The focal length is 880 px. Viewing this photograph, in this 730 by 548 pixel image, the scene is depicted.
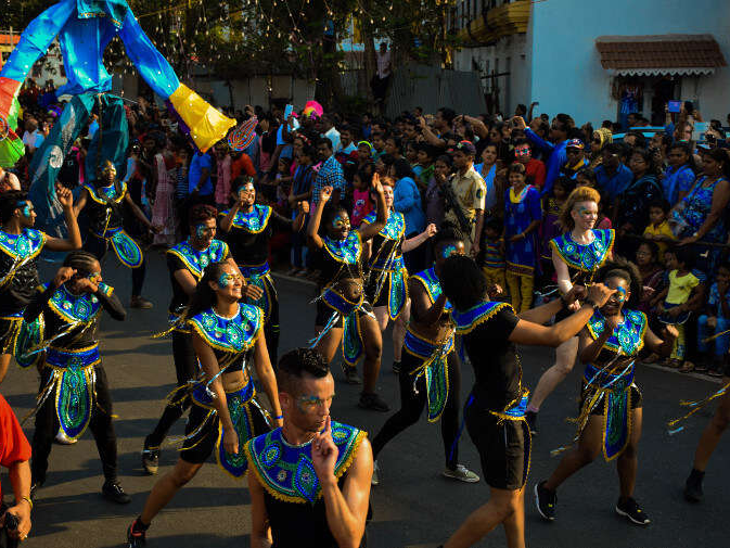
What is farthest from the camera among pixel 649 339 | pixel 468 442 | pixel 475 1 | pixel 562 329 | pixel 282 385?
pixel 475 1

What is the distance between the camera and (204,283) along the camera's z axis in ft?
16.6

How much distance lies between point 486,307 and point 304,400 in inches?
63.3

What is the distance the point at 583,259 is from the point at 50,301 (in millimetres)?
3794

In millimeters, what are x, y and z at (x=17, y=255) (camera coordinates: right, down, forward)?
(-2741, -146, 6935)

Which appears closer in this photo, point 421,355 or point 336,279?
point 421,355

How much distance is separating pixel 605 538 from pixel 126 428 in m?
3.84

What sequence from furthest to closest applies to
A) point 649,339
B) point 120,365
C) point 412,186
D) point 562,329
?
point 412,186 > point 120,365 > point 649,339 > point 562,329

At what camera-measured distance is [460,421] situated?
21.9ft

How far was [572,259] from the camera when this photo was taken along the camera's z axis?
6.60 metres

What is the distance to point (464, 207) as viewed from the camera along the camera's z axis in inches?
392

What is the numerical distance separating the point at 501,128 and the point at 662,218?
3.15 m

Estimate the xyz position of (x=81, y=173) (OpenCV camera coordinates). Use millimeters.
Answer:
(-5344, -1904, 16573)

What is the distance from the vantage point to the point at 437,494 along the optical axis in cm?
588

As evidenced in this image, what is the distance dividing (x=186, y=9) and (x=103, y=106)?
4146mm

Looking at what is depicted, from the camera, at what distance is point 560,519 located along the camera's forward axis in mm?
5537

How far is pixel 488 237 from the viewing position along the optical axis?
9.97 metres

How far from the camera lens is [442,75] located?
68.3 ft

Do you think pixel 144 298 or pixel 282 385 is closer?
pixel 282 385

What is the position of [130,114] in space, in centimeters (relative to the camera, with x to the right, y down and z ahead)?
(-519, -353, 1945)

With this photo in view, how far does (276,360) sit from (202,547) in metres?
3.09

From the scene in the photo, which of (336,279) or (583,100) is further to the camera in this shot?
(583,100)

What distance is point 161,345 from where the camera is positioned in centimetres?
942
